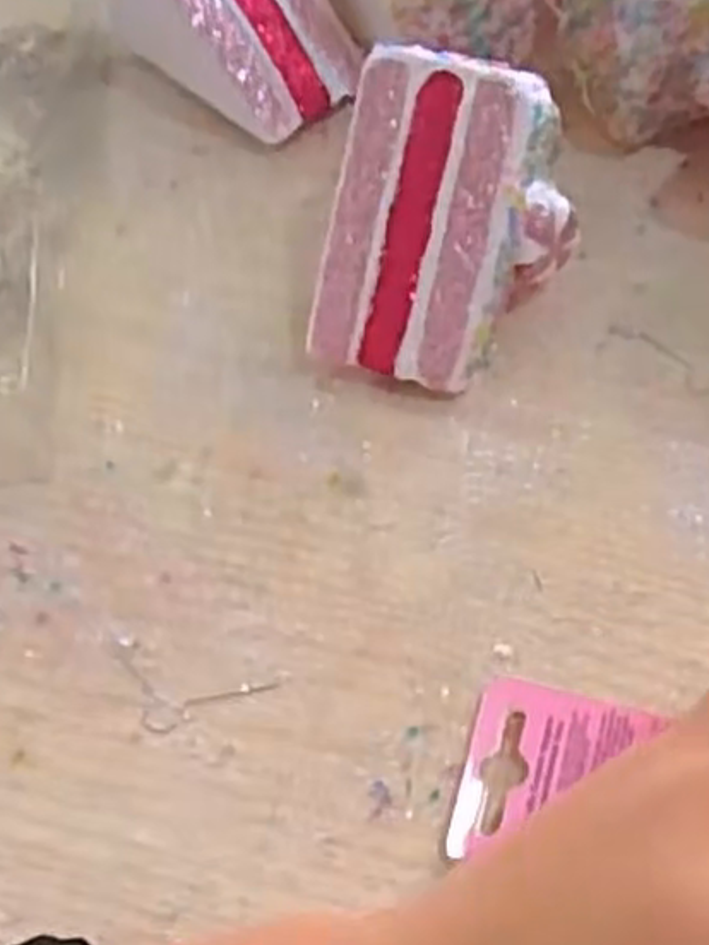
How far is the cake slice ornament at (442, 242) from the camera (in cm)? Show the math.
Endpoints: (495, 62), (425, 388)
Actual size ~ 9.3 cm
Size in the image = sqrt((495 - 425)**2 + (388 - 62)**2) = 333 px
Focal length ~ 1170 px
Distance = focal length * actual size / size in the image = 1170 * 9.3 / 333 = 32.7 cm
